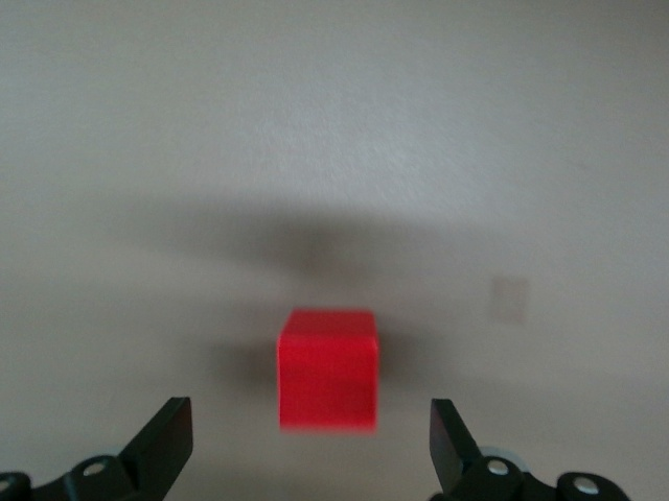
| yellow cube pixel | yellow cube not visible |
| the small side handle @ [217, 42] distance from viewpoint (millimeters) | can't see any small side handle |
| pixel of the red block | [328, 368] |
